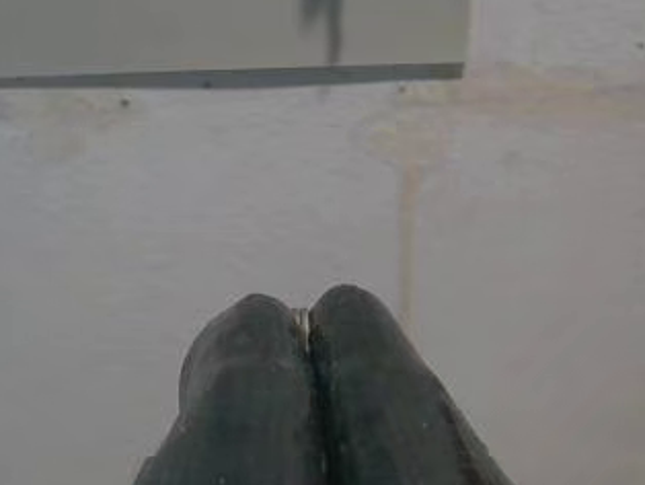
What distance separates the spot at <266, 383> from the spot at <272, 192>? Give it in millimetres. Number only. 461
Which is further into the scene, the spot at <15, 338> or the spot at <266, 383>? spot at <15, 338>
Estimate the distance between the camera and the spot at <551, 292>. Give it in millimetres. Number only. 557
